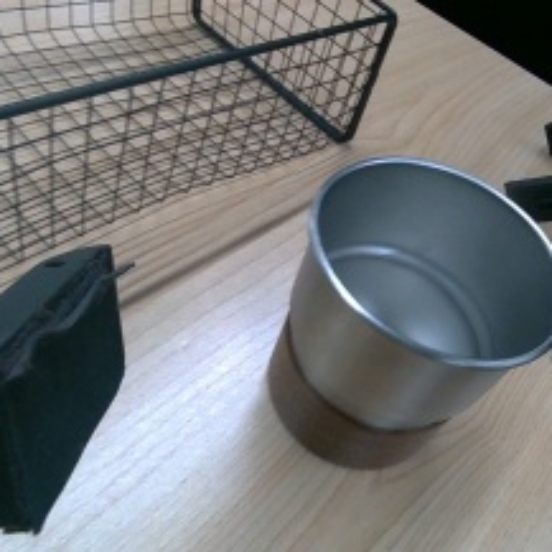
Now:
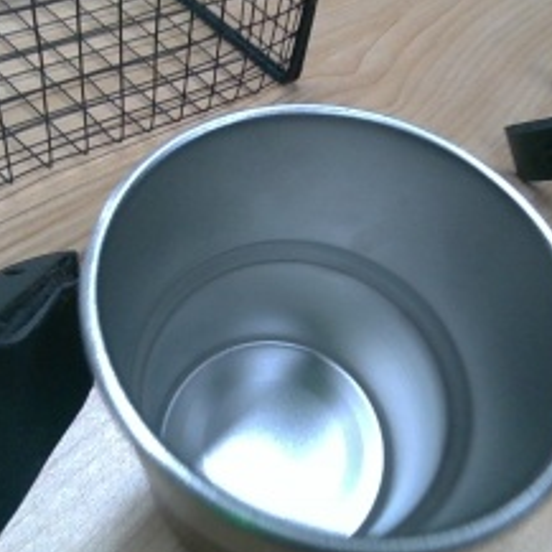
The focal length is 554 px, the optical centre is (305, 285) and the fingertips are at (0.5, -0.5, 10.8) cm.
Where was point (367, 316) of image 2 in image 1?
[425, 295]
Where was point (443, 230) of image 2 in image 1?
[481, 234]
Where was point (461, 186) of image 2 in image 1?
[494, 207]
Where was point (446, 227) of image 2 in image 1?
[483, 233]
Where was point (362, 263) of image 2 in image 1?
[421, 259]
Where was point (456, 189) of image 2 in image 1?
[491, 209]
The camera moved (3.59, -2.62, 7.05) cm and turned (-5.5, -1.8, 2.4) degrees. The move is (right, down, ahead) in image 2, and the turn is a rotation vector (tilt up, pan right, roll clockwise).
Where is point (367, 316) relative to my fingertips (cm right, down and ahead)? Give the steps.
Same point in image 1: (425, 295)
Lens distortion: small
Corrected for the turn = (425, 295) rotated by (5.5, 1.8, -2.4) degrees = (443, 236)
Parallax in y = 236 - 316 = -80 px
Pixels from centre = 236 - 285 = -49 px
Depth = (focal length * move down - pixels from centre * move ahead) / parallax = (554 * (-2.62) - (-49) * 7.05) / (-80) = (-1451.48 - (-345.45)) / (-80) = -1106.03 / (-80) = 13.8 cm
Right of the camera = (x - centre x) * depth / focal length = (367 - 305) * 13.8 / 554 = 1.5 cm
Down from the camera = (y - centre y) * depth / focal length = (316 - 285) * 13.8 / 554 = 0.8 cm
Offset = (right, down, depth) - fingertips = (1.5, 0.8, 13.8) - (0.5, -0.5, 10.8) = (1.0, 1.3, 3.0) cm
Between the fingers? no
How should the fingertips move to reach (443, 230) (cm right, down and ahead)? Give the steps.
Same point in image 1: (481, 234)
Lens distortion: small
Corrected for the turn = (481, 234) rotated by (5.5, 1.8, -2.4) degrees = (500, 171)
Parallax in y = 171 - 230 = -59 px
Pixels from centre = 171 - 285 = -114 px
Depth = (focal length * move down - pixels from centre * move ahead) / parallax = (554 * (-2.62) - (-114) * 7.05) / (-59) = (-1451.48 - (-803.7)) / (-59) = -647.78 / (-59) = 11.0 cm
Right of the camera = (x - centre x) * depth / focal length = (443 - 305) * 11.0 / 554 = 2.7 cm
Down from the camera = (y - centre y) * depth / focal length = (230 - 285) * 11.0 / 554 = -1.1 cm
Offset = (right, down, depth) - fingertips = (2.7, -1.1, 11.0) - (0.5, -0.5, 10.8) = (2.2, -0.6, 0.2) cm
Between the fingers? maybe
